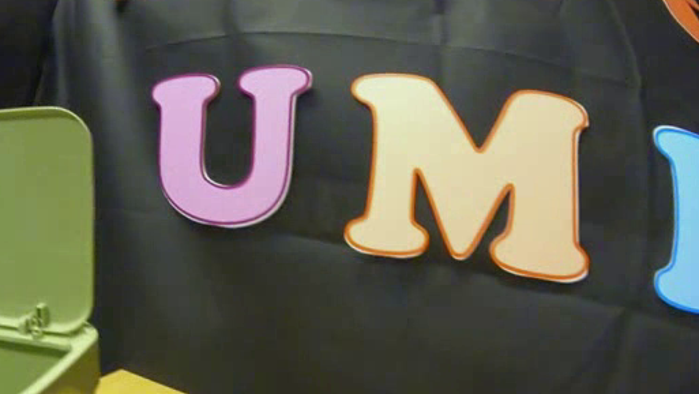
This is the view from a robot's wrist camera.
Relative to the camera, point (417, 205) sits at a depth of 597 millimeters.
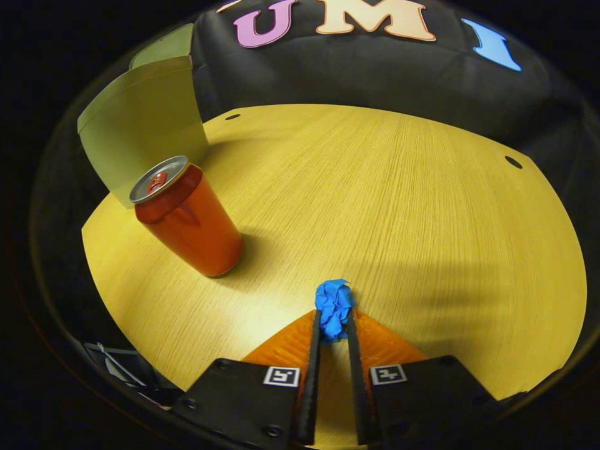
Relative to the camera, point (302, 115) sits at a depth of 450 millimeters.
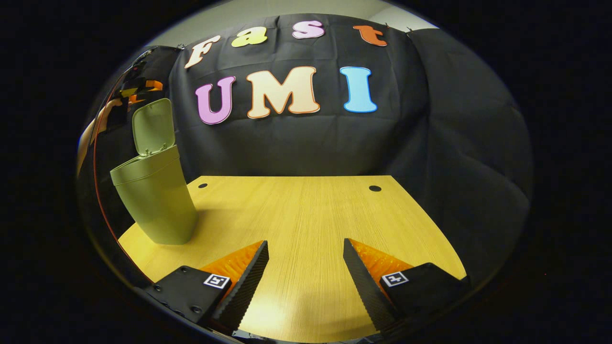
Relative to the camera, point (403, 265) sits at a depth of 84 millimeters.
